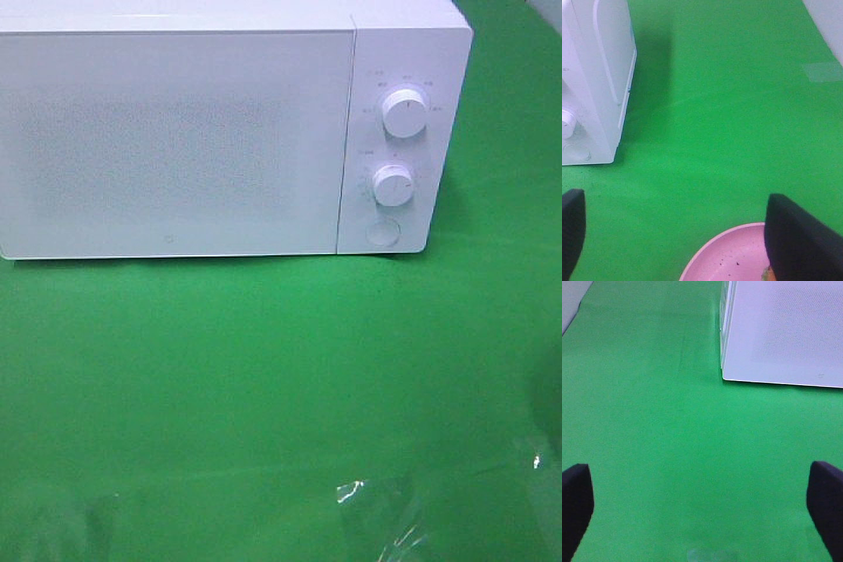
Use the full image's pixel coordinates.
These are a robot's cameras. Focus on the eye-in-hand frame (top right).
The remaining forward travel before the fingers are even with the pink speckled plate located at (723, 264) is 19 centimeters.
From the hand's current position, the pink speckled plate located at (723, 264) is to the right.
